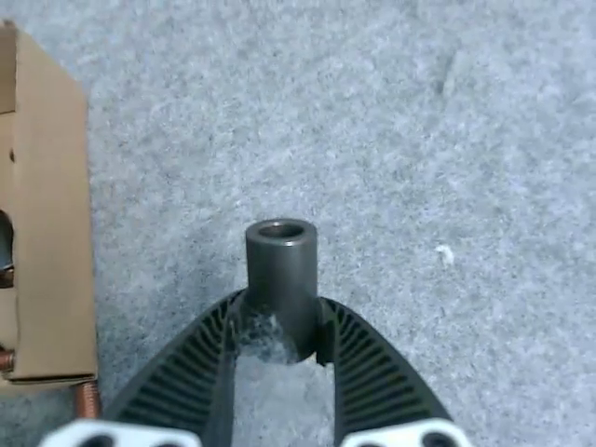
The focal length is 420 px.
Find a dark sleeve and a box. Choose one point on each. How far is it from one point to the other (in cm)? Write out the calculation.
Dark sleeve: pixel (280, 264), depth ≈ 10.7 cm
Box: pixel (52, 213), depth ≈ 17.4 cm
Difference in the image plane ≈ 9.9 cm
Depth difference = 17.4 - 10.7 = 6.7 cm
Total distance = √(difference in the image plane² + depth difference²) = √(9.9² + 6.7²) = 12.0 cm
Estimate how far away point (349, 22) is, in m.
0.22
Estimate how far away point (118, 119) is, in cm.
21.8
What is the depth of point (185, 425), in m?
0.08
